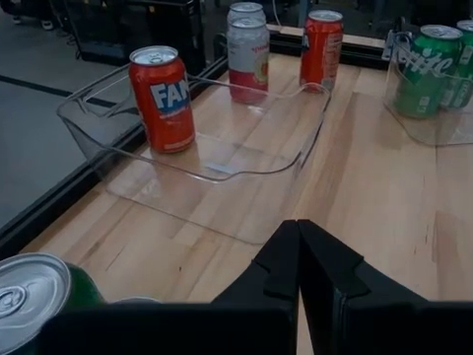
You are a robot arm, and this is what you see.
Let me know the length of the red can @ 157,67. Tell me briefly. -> Somewhere around 0.129 m.
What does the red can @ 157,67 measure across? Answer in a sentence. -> I'd say 0.060 m.
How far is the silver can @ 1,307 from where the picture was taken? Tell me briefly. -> Roughly 0.145 m from the viewpoint.
